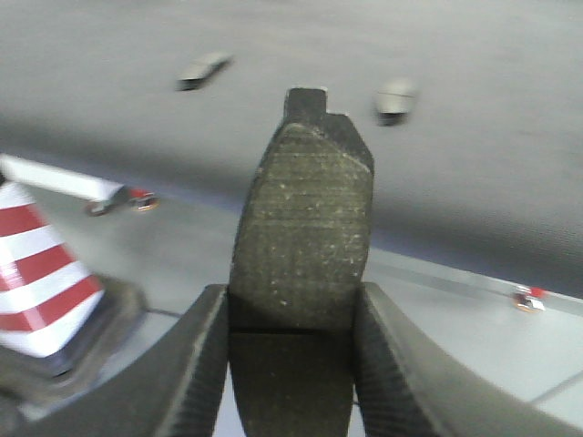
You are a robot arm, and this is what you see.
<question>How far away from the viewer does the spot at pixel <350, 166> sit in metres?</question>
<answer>0.111 metres or so.</answer>
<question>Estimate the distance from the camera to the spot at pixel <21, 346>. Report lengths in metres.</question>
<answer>The camera is 1.069 metres from the spot at pixel <21, 346>.</answer>
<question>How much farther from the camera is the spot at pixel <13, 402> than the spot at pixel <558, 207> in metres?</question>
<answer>Depth difference is 0.615 metres.</answer>
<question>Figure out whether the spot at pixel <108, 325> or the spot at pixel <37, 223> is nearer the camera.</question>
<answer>The closer one is the spot at pixel <37, 223>.</answer>
